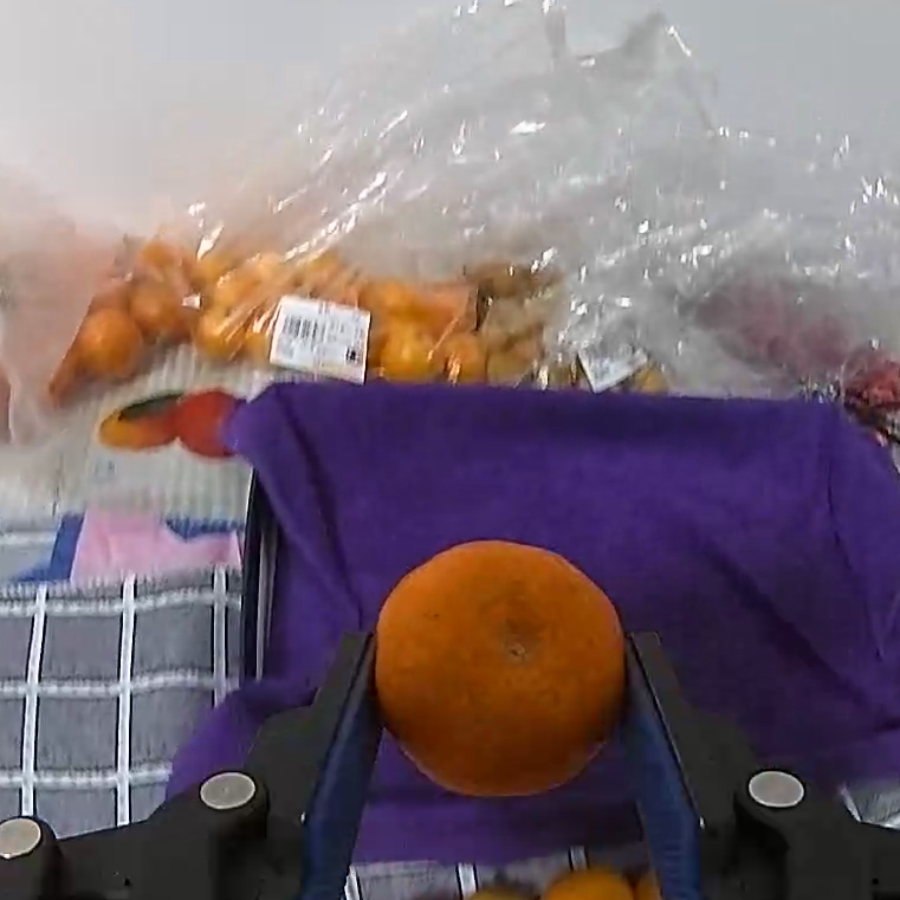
Q1. Ignore everything else; how wide is the big orange near column 500, row 647?
1: 9.2 cm
2: 14.5 cm
3: 3.7 cm
4: 5.8 cm
A1. 3

Q2. Determine whether the purple towel or the big orange near column 500, row 647 is closer to the camera.
1: the purple towel
2: the big orange
A2. 2

